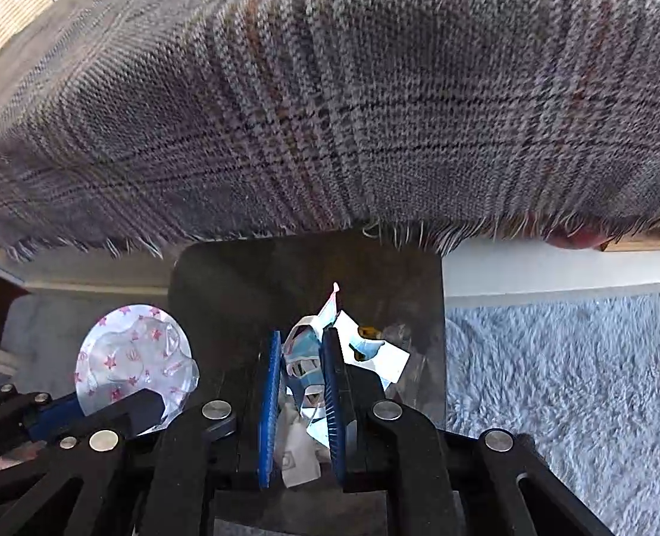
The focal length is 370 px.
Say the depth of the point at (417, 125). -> ~13.6 cm
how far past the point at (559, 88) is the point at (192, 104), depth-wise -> ~2.5 cm
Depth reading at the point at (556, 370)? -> ~36.3 cm
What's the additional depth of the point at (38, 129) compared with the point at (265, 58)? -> ~2.9 cm
